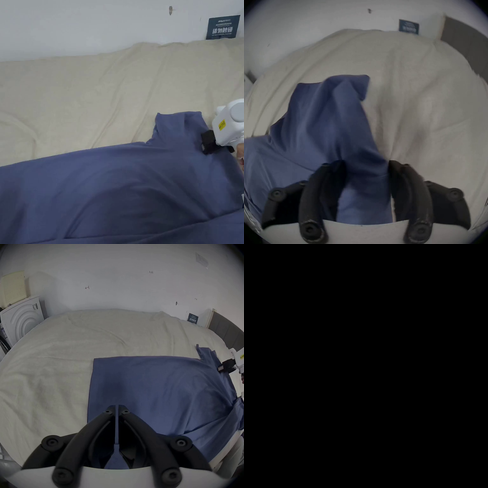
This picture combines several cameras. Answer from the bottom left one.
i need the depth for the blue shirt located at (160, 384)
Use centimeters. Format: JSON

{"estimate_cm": 21.3}

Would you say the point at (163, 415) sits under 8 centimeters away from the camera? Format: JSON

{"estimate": false}

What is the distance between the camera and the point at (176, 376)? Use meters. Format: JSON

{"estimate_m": 0.234}

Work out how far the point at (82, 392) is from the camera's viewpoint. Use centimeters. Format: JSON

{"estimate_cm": 19.2}

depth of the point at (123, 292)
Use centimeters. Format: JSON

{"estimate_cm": 72.4}

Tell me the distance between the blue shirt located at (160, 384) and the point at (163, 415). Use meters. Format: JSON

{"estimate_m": 0.077}

